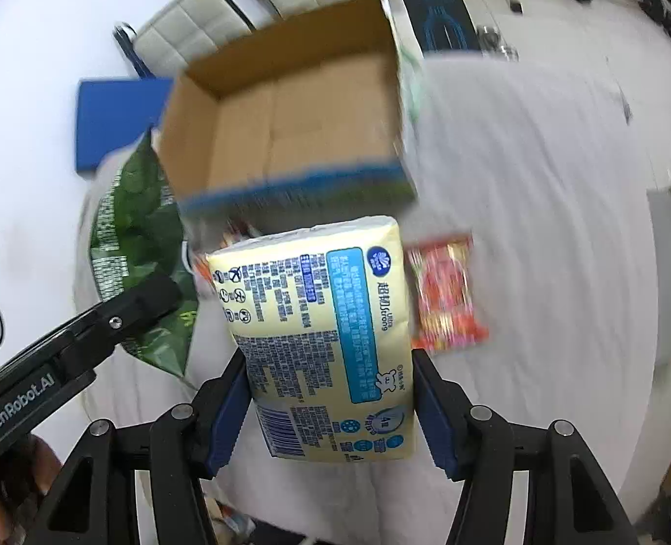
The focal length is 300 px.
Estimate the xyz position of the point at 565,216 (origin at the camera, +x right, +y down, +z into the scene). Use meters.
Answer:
(0.249, -0.061, 0.251)

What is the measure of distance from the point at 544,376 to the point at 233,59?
57.7 cm

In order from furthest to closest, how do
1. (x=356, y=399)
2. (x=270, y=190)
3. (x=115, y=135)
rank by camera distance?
(x=115, y=135) > (x=270, y=190) > (x=356, y=399)

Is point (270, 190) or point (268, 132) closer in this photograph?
point (270, 190)

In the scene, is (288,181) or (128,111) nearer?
(288,181)

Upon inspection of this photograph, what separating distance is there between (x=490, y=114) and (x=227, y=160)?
0.381m

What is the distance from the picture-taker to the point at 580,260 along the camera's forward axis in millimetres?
241

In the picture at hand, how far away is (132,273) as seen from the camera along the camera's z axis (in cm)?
14.5

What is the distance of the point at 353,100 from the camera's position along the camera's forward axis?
1.166 feet

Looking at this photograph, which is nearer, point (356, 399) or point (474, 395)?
point (356, 399)

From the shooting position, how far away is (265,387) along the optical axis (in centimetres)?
10.0

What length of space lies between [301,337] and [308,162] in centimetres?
32.3

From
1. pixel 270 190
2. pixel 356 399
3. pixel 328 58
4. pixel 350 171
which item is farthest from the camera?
pixel 328 58

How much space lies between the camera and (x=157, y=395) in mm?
439

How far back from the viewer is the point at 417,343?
0.288 metres

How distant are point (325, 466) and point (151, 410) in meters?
0.358

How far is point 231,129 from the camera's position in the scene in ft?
1.424

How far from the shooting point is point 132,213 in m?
0.138

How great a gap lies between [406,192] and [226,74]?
357 mm

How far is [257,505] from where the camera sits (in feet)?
1.144

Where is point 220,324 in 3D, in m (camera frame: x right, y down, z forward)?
(-0.163, 0.074, 0.400)

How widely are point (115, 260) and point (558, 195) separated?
39.8 centimetres

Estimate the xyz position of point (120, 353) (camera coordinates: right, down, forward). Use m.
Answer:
(-0.450, 0.170, 0.496)
